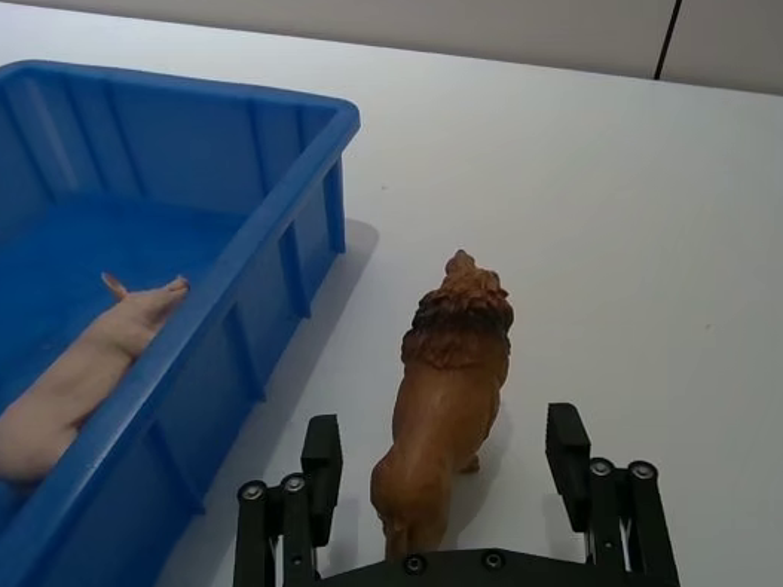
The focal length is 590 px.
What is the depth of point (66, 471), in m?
0.12
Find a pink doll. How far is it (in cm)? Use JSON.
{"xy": [82, 367], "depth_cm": 19.2}
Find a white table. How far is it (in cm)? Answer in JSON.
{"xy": [725, 219], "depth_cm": 33.3}
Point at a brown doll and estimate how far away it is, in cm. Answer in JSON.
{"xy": [443, 367], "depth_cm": 17.1}
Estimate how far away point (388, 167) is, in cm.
36.2
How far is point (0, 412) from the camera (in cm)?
21.5
